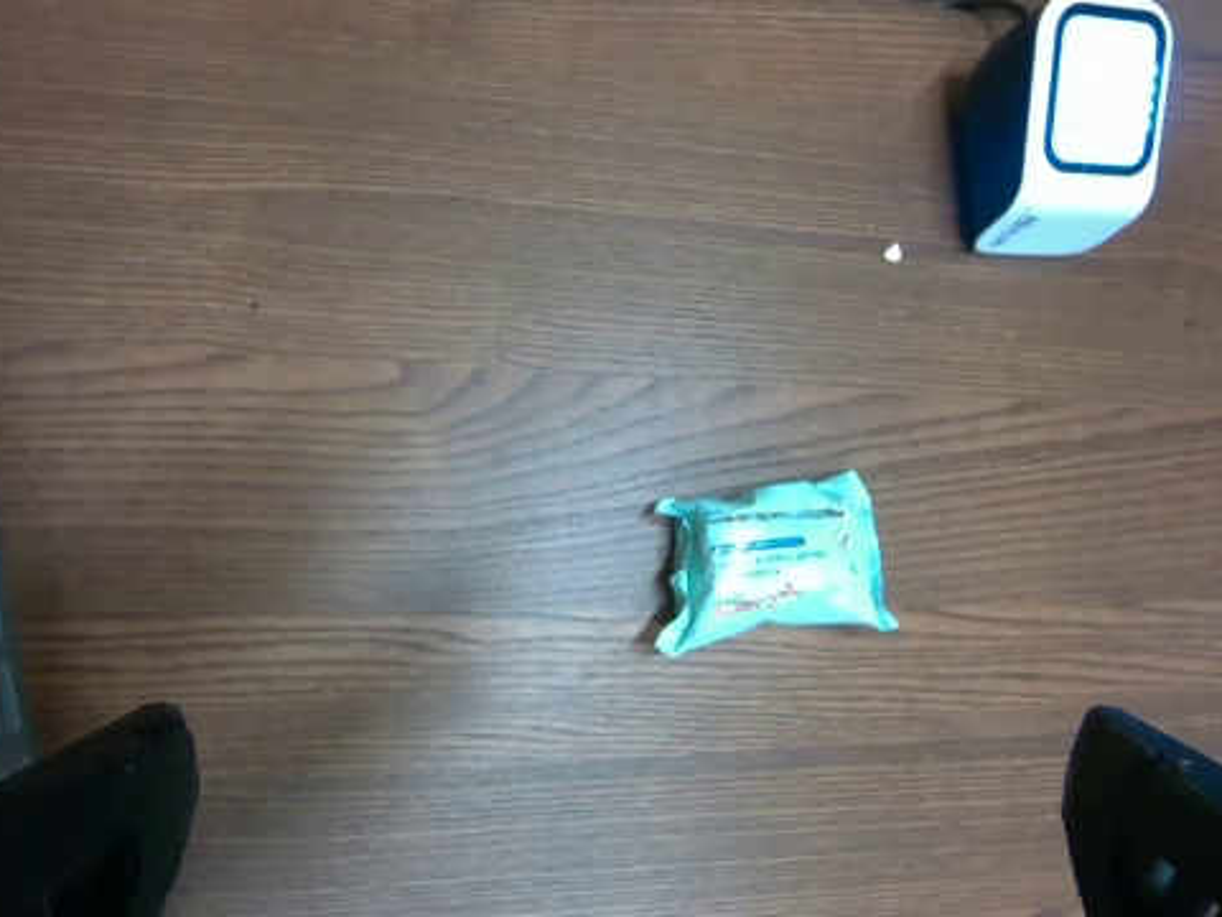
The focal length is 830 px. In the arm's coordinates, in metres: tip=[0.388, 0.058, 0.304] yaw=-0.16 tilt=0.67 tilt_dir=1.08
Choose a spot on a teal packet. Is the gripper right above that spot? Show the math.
Teal packet: pixel (780, 564)
Where the gripper would land: (450, 639)
Gap right in the picture ≈ 0.149 m
Gap up in the picture ≈ 0.036 m
Picture right, in the arm's axes = (cos(yaw), sin(yaw)) = (cos(-0.16), sin(-0.16)) = (0.987, -0.159)
Picture up, in the arm's axes = (-sin(yaw), cos(yaw)) = (0.159, 0.987)
Move = gap right × picture right + gap up × picture up = 0.149 × (0.987, -0.159) + 0.036 × (0.159, 0.987) = (0.153, 0.012) m
Goal = tip + move = (0.388, 0.058) + (0.153, 0.012) = (0.541, 0.070) m
Distance to move = √(0.153² + 0.012²) = 0.153 m
Lined up (within 0.02 m)? 0.153 ≥ 0.02, so no
